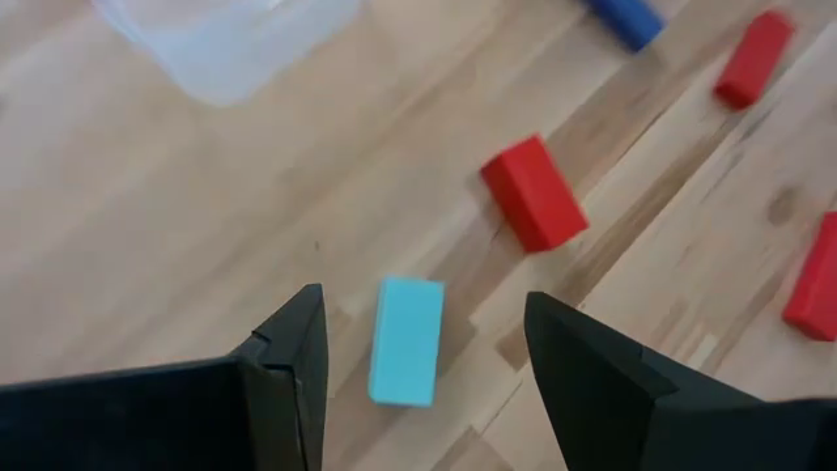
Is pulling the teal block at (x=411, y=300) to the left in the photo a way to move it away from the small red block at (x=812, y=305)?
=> yes
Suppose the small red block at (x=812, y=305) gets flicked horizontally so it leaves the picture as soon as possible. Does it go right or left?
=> right
